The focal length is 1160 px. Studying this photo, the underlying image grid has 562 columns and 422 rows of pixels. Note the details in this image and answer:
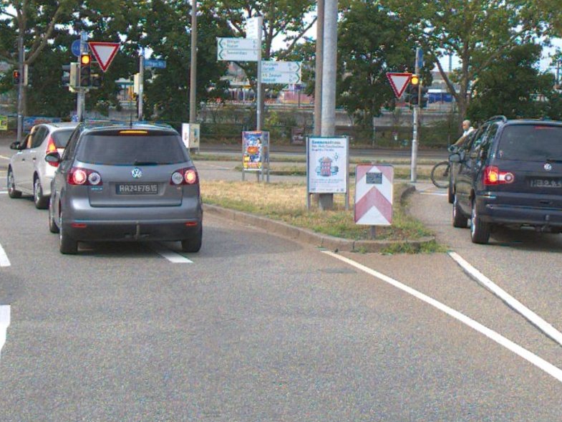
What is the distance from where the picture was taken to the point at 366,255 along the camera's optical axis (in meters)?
14.7

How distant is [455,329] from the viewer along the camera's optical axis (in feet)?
30.7

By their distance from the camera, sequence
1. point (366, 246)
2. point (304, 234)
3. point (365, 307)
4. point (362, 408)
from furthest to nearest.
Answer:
point (304, 234) → point (366, 246) → point (365, 307) → point (362, 408)

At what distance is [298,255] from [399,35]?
44.9m

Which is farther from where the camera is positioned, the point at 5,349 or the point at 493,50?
the point at 493,50

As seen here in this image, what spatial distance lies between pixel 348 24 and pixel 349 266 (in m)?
46.4

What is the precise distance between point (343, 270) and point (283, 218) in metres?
4.85

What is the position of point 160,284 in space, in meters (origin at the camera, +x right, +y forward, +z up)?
(-1.23, 11.81, -0.71)

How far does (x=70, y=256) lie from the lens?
1393cm

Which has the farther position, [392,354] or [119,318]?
[119,318]

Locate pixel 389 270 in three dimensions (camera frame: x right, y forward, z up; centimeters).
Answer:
(122, 1302, -63)

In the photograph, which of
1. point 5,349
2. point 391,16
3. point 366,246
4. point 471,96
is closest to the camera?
point 5,349

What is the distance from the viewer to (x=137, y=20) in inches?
2130

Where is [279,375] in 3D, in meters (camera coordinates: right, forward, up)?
(-0.01, 7.55, -1.01)

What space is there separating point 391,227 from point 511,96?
50480 mm

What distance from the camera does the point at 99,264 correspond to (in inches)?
529

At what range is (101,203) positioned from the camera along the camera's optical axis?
13.5 meters

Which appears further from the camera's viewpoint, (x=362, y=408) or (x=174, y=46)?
(x=174, y=46)

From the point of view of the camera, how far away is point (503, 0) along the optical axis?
193 feet

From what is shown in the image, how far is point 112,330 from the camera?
9.40 metres

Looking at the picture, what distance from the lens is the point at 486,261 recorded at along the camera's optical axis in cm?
1413

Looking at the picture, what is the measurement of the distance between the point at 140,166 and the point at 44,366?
241 inches

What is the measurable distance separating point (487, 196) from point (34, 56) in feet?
132
